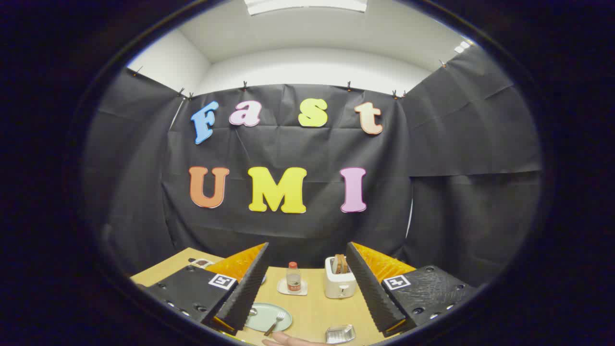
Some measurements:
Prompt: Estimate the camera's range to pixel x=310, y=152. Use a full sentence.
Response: The camera depth at pixel x=310, y=152 is 938 mm.

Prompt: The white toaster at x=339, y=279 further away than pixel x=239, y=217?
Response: no

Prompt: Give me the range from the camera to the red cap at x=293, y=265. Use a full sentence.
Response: From the lens, the red cap at x=293, y=265 is about 484 mm away.

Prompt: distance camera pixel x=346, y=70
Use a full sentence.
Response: From the viewpoint of this photo, pixel x=346, y=70 is 1001 mm away.

